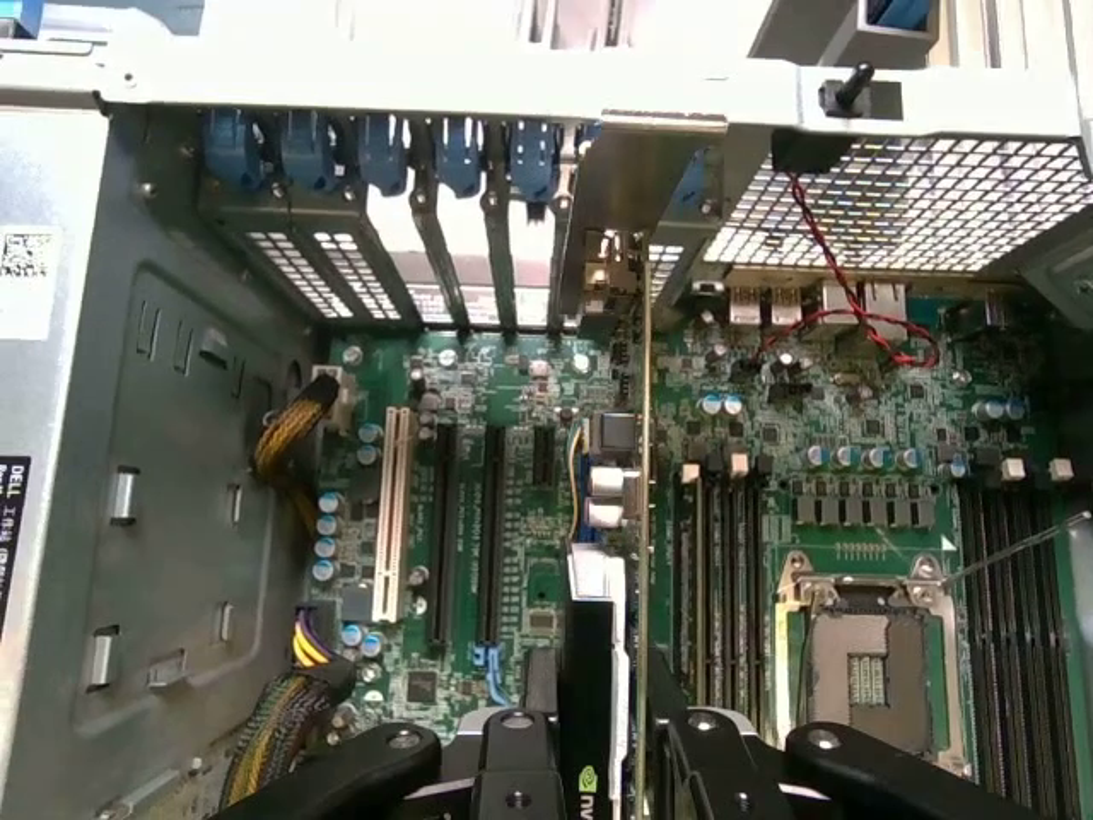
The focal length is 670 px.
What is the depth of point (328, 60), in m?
0.152
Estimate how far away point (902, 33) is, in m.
0.303
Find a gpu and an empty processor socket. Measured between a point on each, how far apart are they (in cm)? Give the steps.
Gpu: pixel (591, 658), depth ≈ 11.3 cm
Empty processor socket: pixel (865, 658), depth ≈ 27.5 cm
Gap across the image ≈ 13.7 cm
Depth gap = 27.5 − 11.3 = 16.2 cm
Distance = √(gap across the image² + depth gap²) = √(13.7² + 16.2²) = 21.2 cm
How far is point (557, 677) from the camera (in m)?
0.117
